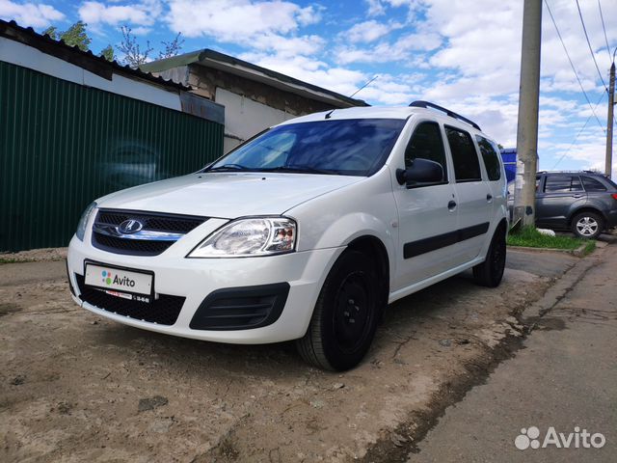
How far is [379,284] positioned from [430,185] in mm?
1002

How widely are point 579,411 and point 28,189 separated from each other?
19.9ft

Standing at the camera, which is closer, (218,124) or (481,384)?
(481,384)

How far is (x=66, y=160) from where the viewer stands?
246 inches

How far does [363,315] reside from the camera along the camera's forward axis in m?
2.88

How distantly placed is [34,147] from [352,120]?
4336 millimetres

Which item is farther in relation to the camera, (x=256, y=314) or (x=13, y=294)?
(x=13, y=294)

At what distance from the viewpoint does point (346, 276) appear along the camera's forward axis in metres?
2.66

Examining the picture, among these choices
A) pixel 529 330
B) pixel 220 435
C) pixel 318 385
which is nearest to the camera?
pixel 220 435

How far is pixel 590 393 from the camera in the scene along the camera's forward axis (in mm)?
2691

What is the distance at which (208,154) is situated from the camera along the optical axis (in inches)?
331

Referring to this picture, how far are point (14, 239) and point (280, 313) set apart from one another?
484 cm

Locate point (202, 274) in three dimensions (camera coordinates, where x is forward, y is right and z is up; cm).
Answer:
(229, -51, -21)

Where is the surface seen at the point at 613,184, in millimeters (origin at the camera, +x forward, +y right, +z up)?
(11070, 7068, 1083)

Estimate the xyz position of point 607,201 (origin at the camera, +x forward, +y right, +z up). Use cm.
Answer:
(1079, 676, 69)

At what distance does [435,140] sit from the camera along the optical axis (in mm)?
3863

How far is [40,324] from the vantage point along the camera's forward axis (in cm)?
332

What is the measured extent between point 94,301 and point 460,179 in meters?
3.04

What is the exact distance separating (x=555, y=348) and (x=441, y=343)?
0.83 m

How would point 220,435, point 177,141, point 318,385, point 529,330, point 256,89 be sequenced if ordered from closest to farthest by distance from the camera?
1. point 220,435
2. point 318,385
3. point 529,330
4. point 177,141
5. point 256,89

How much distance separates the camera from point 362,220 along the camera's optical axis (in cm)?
273

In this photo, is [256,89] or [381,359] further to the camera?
[256,89]

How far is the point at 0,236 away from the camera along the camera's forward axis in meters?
5.63
